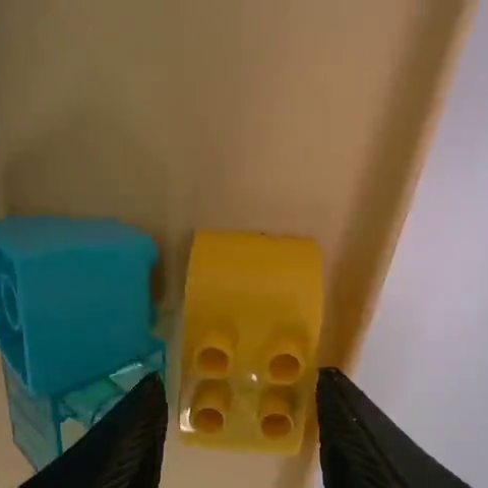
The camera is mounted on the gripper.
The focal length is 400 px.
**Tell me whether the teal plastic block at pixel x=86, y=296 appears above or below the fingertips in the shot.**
The teal plastic block at pixel x=86, y=296 appears above the fingertips in the shot.

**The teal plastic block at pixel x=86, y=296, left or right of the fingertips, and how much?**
Should be 3.4 cm to the left.

